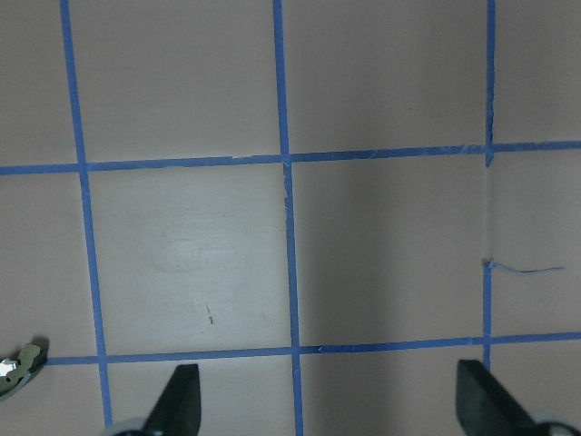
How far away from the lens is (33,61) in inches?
18.87

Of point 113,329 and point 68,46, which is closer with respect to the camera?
point 68,46

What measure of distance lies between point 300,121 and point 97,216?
0.27 metres

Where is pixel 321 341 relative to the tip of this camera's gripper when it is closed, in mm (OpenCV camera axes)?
(24, 94, 366)

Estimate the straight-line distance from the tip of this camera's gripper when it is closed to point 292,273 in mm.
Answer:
356

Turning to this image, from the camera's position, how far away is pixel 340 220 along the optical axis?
50.9cm

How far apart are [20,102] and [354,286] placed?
0.45 m

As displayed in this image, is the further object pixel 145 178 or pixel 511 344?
pixel 511 344

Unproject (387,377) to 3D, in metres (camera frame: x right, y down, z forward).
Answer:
(0.119, 0.200, 0.534)

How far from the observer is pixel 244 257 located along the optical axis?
512mm

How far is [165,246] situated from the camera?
0.51 meters

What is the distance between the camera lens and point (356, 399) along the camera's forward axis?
0.54 metres

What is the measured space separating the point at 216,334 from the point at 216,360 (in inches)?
1.30

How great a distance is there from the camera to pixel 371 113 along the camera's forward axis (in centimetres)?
49.4

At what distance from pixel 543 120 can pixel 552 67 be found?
0.201 feet

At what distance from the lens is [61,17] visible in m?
0.47

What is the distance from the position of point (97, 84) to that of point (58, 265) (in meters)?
0.22

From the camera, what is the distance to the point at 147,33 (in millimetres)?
478

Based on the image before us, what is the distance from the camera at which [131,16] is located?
1.560ft

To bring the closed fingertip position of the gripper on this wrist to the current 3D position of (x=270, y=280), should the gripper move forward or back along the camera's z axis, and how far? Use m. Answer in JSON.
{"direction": "forward", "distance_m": 0.356}

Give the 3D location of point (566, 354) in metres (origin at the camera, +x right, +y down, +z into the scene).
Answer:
(0.350, 0.172, 0.535)

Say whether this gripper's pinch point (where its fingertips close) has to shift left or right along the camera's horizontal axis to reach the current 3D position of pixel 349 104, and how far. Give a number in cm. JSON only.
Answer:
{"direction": "right", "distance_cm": 5.4}

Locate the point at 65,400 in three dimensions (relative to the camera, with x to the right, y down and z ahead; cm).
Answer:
(-28.7, 22.8, 53.0)

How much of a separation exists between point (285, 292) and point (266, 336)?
61 millimetres

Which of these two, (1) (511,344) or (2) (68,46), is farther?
(1) (511,344)
